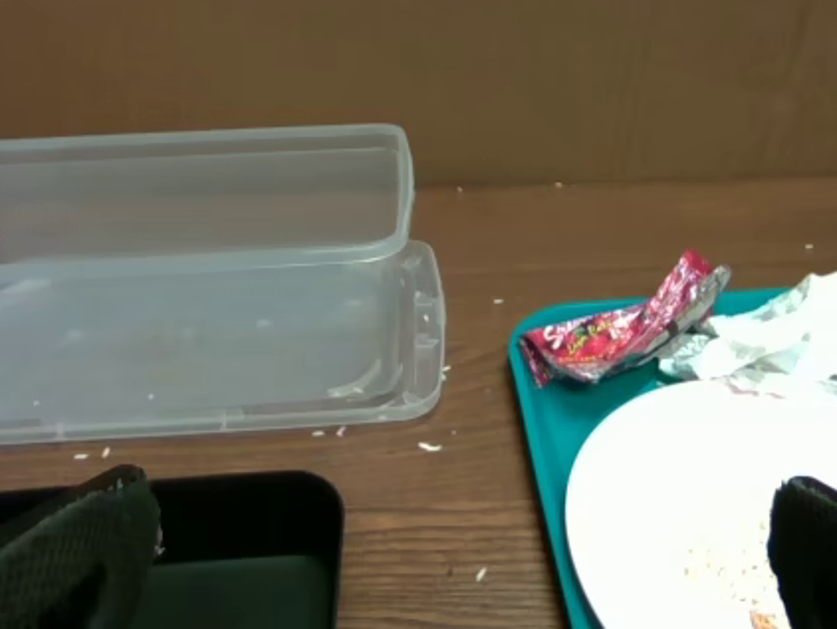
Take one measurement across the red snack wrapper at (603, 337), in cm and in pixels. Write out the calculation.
Physical size ≈ 13.5 cm
Endpoints: (531, 375), (729, 273)
Size in the image = √((729 - 531)² + (375 - 273)²) = 223 px
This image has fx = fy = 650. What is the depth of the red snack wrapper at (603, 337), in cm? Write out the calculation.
Distance = focal length · physical size / size in the image = 650 · 13.5 / 223 = 39.3 cm
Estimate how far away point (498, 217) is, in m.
0.56
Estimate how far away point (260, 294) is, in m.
0.31
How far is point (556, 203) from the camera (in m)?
0.58
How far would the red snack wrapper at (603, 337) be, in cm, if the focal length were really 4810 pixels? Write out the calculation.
Distance = focal length · physical size / size in the image = 4810 · 13.5 / 223 = 291.2 cm
